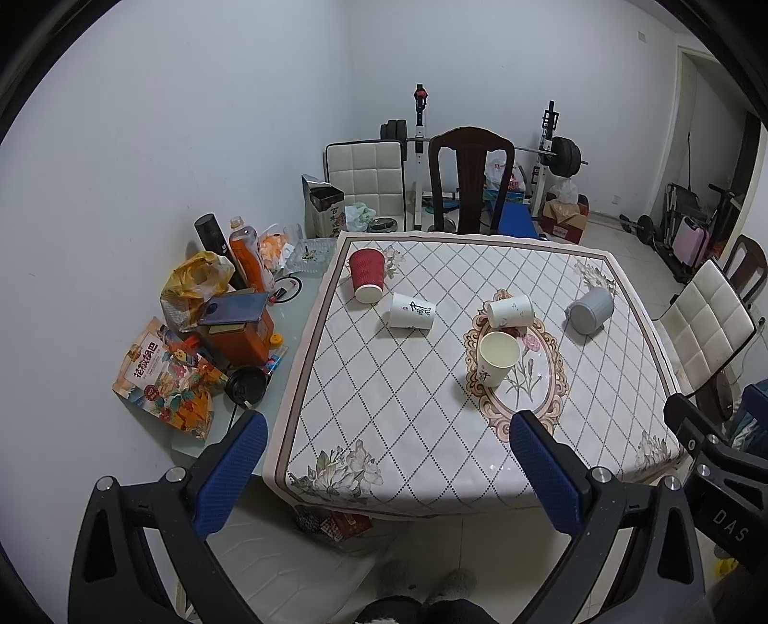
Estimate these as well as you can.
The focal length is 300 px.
### If the plain white cup at [497, 347] were picked up and set down at the red cup at [366, 263], which way would it have moved across the image: left or right?
left

### if the fingers only open to 4.9 cm, is the white printed cup at [414, 313] narrow enough for them?
no

### Considering the location of the white printed cup at [414, 313], what displacement along the camera's left/right, up/down and forward/back would the plain white cup at [497, 347] need to reach it? I need it in centimetres. Positive means right and up and forward.
-13.6, 6.3, 9.8

### Is the red cup at [366, 263] too broad to fit between fingers with a 4 cm opening?
yes

